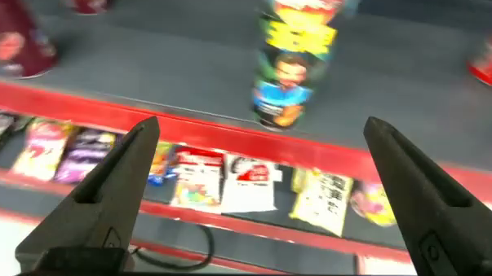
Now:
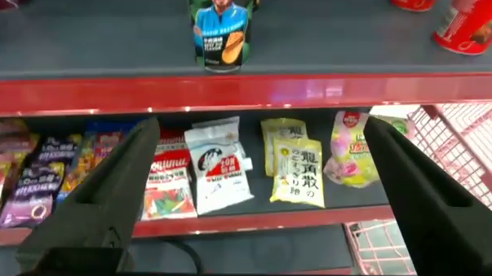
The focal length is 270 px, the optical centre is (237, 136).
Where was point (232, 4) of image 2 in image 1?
[299, 87]
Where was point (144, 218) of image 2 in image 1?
[173, 203]
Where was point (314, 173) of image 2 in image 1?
[339, 201]
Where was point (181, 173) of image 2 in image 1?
[215, 170]
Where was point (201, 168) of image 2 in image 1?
[233, 171]
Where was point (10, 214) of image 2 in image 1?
[67, 171]
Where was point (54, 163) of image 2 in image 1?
[106, 133]
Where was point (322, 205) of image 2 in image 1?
[339, 234]
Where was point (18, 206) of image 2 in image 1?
[74, 165]
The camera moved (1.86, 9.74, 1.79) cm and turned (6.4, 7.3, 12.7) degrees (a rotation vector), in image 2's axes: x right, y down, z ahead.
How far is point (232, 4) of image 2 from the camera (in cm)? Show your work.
Match in image 1: (299, 87)
Lens distortion: small
With the camera's turn undone = (299, 87) rotated by (-6.4, -7.3, -12.7) degrees = (255, 110)
Parallax in y = 110 - 4 = 106 px
Pixels from centre = 110 - 136 = -26 px
Depth = (focal length · move down - pixels from centre · move ahead) / parallax = (270 · 9.74 - (-26) · 1.79) / 106 = (2629.8 - (-46.54)) / 106 = 2676.34 / 106 = 25.2 cm
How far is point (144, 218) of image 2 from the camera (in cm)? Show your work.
Match in image 1: (173, 203)
Lens distortion: small
With the camera's turn undone = (173, 203) rotated by (-6.4, -7.3, -12.7) degrees = (154, 257)
Parallax in y = 257 - 218 = 39 px
Pixels from centre = 257 - 136 = 121 px
Depth = (focal length · move down - pixels from centre · move ahead) / parallax = (270 · 9.74 - 121 · 1.79) / 39 = (2629.8 - 216.59) / 39 = 2413.21 / 39 = 61.9 cm
